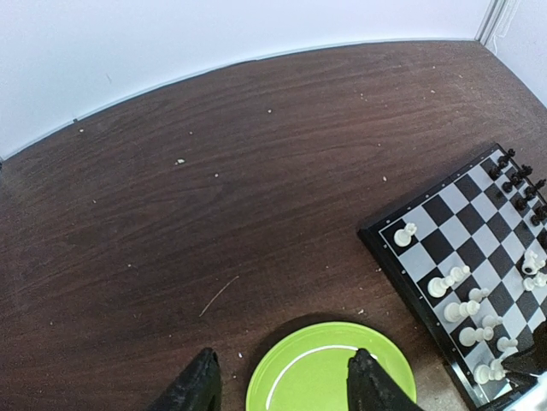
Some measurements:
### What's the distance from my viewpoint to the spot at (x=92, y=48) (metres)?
Roughly 0.326 metres from the viewpoint.

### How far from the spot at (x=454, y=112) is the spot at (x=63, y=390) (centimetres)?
The distance is about 65.6 centimetres.

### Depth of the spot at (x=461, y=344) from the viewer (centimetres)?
Looks like 22.3 centimetres.

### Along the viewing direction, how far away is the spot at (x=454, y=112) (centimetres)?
Maybe 39.1 centimetres.

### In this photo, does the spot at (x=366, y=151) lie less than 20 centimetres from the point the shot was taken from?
no

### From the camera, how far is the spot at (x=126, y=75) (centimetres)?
Approximately 39.2 centimetres.

